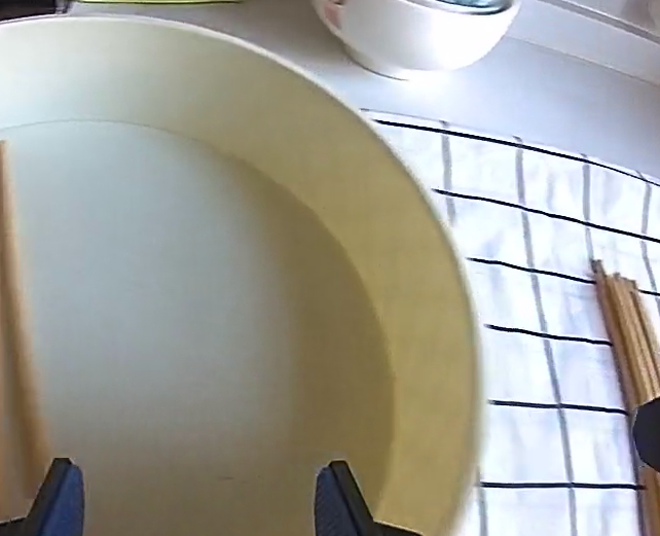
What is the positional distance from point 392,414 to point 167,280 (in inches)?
4.03

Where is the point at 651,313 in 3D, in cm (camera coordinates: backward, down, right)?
(-33.8, 2.2, 19.2)

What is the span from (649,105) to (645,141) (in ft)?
0.198

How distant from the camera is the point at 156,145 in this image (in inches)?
11.13

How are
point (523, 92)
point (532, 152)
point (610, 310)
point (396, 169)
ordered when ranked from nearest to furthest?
1. point (396, 169)
2. point (610, 310)
3. point (532, 152)
4. point (523, 92)

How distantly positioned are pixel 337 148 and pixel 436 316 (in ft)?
0.270

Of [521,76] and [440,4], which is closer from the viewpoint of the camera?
[440,4]

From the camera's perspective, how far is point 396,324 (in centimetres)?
24.5

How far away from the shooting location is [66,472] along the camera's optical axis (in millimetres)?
103

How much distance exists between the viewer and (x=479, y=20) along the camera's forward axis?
1.103ft

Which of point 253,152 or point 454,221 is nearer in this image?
point 253,152

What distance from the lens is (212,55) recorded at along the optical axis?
25.8cm

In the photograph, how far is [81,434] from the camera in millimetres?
199

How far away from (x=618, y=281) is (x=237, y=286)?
21.9 cm

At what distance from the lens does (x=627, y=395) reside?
296mm

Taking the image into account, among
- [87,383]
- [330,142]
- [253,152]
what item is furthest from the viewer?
[253,152]

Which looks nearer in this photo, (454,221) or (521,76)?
(454,221)

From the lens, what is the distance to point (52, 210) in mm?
249

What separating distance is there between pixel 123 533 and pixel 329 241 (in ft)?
0.487

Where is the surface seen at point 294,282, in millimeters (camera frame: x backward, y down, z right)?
(-258, 6, -14)

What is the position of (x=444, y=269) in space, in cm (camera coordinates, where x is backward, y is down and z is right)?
(-21.6, 0.0, 4.0)

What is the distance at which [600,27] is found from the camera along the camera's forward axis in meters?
0.472

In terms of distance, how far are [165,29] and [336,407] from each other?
0.173 metres
